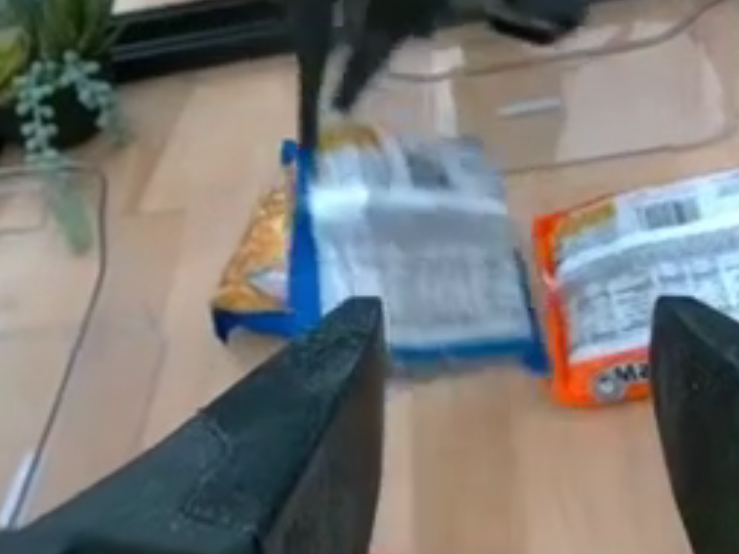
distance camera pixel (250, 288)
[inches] 19.4 inches.
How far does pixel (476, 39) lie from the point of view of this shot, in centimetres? 57.4 centimetres.
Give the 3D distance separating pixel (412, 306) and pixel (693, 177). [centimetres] 23.5 centimetres.
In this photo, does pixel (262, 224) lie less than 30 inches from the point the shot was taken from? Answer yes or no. Yes.
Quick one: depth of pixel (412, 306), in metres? 0.364 metres.
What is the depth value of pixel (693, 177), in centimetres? 51.7 centimetres.
